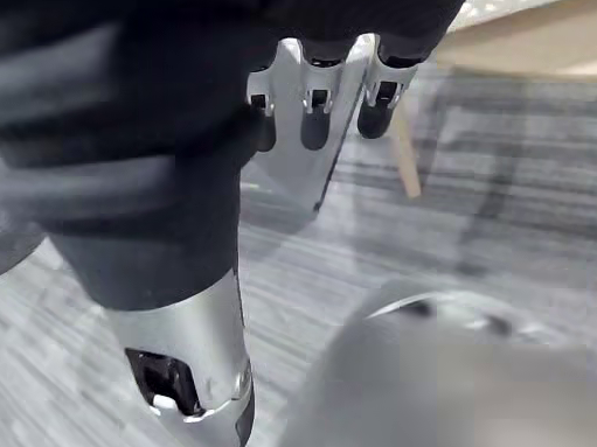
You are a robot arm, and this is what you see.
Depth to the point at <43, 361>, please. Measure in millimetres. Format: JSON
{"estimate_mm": 1031}
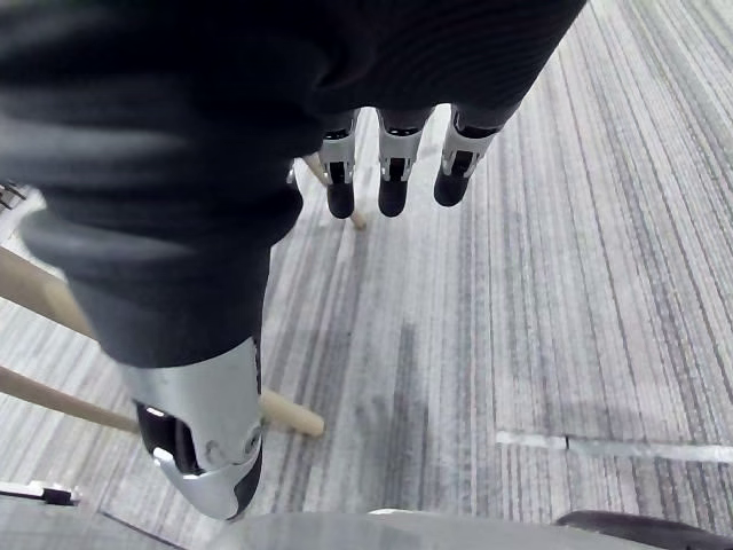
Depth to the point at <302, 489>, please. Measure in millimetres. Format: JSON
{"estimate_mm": 401}
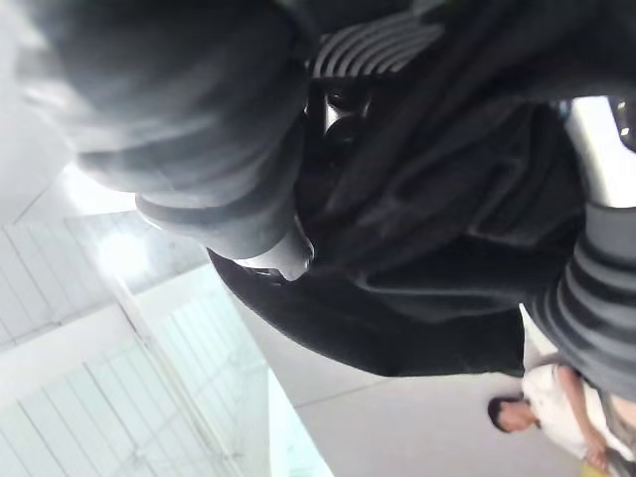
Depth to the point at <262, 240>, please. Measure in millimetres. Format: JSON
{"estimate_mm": 76}
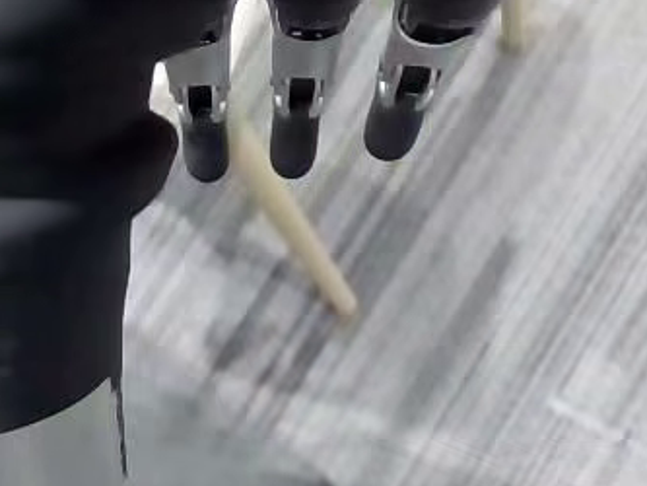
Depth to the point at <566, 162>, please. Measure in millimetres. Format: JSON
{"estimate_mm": 637}
